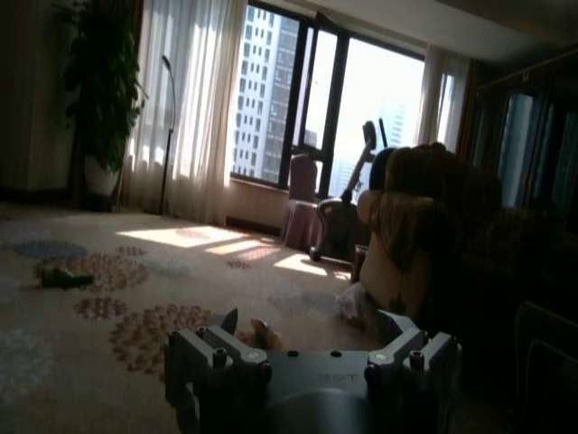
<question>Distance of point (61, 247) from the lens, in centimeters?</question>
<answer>190.0 cm</answer>
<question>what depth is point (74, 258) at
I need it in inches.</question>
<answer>70.3 in</answer>
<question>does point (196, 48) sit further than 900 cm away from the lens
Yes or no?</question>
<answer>no</answer>
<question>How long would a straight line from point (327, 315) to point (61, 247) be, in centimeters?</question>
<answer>174.7 cm</answer>
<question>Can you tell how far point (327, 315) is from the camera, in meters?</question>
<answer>1.859 m</answer>
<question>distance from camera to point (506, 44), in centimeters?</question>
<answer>344.9 cm</answer>
